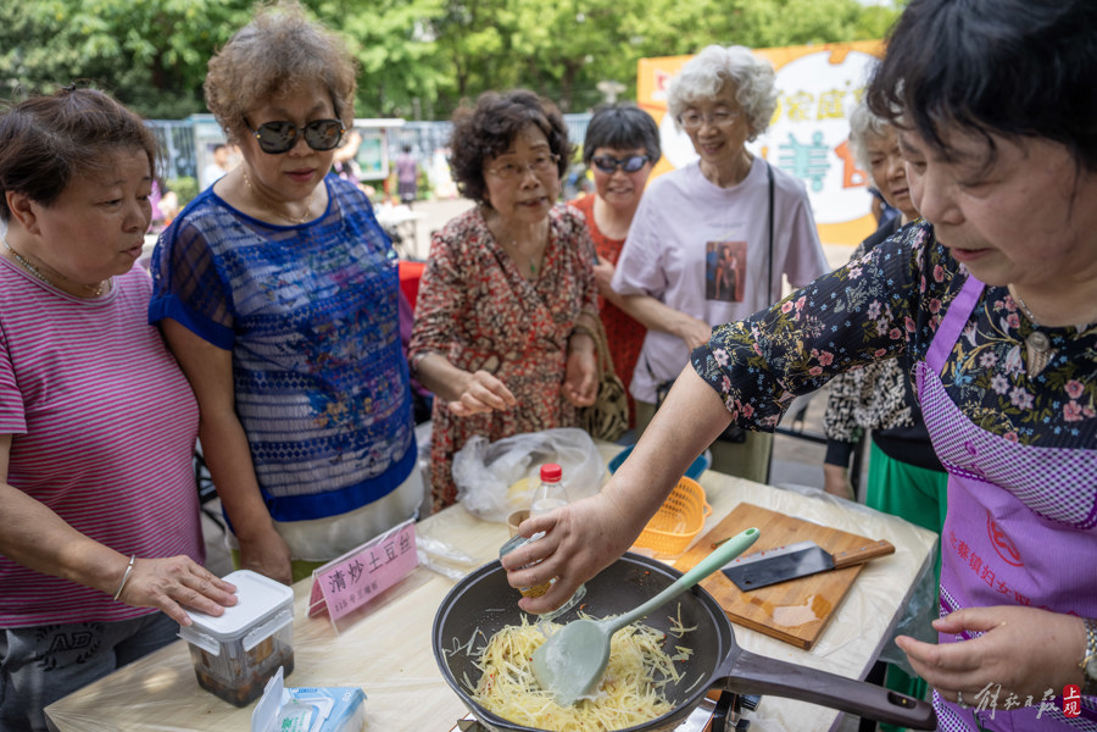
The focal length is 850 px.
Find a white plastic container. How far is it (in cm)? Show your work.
Pixel: (244, 639)
Opposite edges: (213, 693), (276, 582)
Span in pixels = sqrt((276 - 213)^2 + (693 - 582)^2) = 128 px
Real span ≈ 14.5 cm
Distance = focal length * real span / span in pixels = 850 * 14.5 / 128 = 96.3 cm
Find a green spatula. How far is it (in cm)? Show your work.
Pixel: (594, 636)
Opposite edges: (538, 682), (757, 531)
Span in pixels = sqrt((757 - 538)^2 + (682 - 531)^2) = 266 px
Real span ≈ 28.7 cm
Distance = focal length * real span / span in pixels = 850 * 28.7 / 266 = 91.7 cm
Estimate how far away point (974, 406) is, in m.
0.792
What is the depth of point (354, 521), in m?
1.388
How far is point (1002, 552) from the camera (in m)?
0.817
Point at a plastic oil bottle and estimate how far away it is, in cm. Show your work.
Pixel: (539, 506)
Opposite edges: (545, 464), (547, 619)
Span in pixels = sqrt((547 - 545)^2 + (619 - 464)^2) = 155 px
Real span ≈ 22.6 cm
Distance = focal length * real span / span in pixels = 850 * 22.6 / 155 = 123.9 cm
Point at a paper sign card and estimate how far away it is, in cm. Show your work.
Pixel: (363, 572)
Opposite edges: (308, 610), (415, 537)
Span in pixels = sqrt((415 - 308)^2 + (610 - 537)^2) = 130 px
Real span ≈ 17.3 cm
Distance = focal length * real span / span in pixels = 850 * 17.3 / 130 = 113.1 cm
